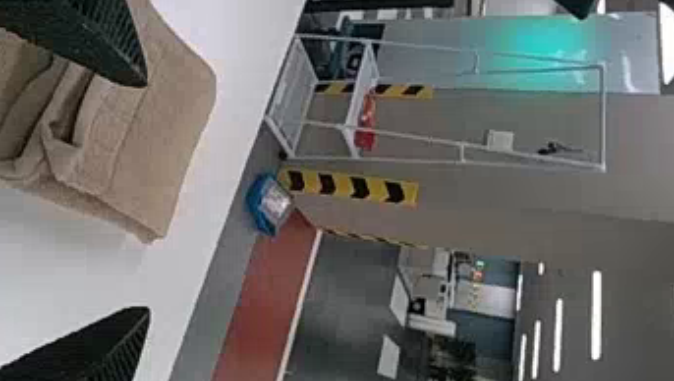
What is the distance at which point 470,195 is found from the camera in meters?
2.120

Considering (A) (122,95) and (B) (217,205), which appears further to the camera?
(B) (217,205)

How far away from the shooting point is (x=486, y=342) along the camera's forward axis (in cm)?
1332.2

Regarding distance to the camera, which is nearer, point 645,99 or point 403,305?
point 645,99

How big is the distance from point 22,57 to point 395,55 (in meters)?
2.510

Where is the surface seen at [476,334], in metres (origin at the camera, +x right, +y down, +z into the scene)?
(4.349, 4.521, 13.448)

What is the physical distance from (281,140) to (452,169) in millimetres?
903

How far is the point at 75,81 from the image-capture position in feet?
0.939

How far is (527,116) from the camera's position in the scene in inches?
87.55

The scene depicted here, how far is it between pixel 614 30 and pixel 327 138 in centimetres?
166.3

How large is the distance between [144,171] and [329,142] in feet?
6.864

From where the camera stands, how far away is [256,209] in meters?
2.180

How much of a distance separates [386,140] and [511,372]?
12.404m

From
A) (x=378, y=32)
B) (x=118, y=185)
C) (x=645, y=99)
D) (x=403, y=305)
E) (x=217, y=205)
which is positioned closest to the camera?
(x=118, y=185)

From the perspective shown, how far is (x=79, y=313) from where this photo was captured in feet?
1.174

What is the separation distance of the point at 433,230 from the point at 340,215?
1.851 ft

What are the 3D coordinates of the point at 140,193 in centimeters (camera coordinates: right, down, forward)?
(-16.7, 0.2, 35.4)

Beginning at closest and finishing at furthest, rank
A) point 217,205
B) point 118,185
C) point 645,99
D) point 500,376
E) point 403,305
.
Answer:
point 118,185
point 217,205
point 645,99
point 403,305
point 500,376

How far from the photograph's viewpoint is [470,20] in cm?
262.1

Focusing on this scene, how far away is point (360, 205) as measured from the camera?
245.0cm

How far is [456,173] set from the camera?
2.179 m

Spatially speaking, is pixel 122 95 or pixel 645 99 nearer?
pixel 122 95

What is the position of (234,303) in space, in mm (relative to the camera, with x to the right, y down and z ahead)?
(-540, 596, 2223)
